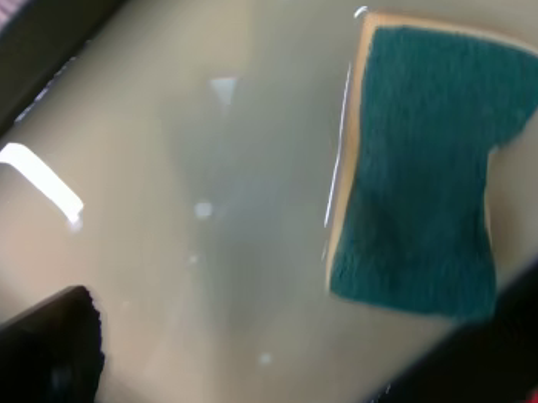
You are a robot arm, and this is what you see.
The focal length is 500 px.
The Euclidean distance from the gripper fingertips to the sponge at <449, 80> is 3.1 in.
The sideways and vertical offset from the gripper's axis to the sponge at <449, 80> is 1.4 in right and 0.9 in up.
